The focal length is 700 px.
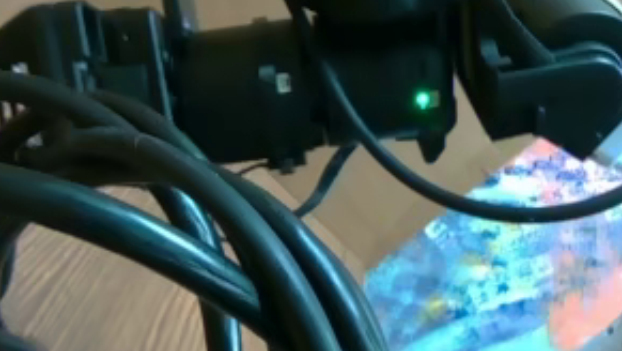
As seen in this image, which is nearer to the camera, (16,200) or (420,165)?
(16,200)

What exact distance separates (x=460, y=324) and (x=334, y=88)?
0.930m

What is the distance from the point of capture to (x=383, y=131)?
0.284 m

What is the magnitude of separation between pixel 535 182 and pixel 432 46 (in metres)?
0.801

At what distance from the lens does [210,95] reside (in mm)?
273

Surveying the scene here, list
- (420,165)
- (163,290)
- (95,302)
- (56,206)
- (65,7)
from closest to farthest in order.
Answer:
(56,206), (65,7), (95,302), (163,290), (420,165)

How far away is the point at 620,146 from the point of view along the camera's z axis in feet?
0.976

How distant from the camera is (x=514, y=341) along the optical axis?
1.126 metres

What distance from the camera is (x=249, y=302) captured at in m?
0.088

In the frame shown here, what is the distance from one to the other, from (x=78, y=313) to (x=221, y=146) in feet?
1.153

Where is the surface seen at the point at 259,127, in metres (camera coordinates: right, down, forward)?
(-0.019, -0.019, 0.276)

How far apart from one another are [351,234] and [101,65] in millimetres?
840

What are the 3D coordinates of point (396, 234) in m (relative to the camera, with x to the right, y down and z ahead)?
(0.134, 0.091, 1.065)

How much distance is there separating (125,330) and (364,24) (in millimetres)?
421

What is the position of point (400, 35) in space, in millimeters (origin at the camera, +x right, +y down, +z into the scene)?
(36, -55, 271)

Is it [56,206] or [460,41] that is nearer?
[56,206]

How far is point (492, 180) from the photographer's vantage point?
40.13 inches

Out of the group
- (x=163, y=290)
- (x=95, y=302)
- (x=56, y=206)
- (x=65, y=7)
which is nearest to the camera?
(x=56, y=206)

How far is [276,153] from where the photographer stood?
0.284 metres

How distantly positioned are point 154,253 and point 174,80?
194 millimetres

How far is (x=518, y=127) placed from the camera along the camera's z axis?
10.71 inches

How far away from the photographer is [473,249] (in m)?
1.073

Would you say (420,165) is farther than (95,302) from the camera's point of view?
Yes
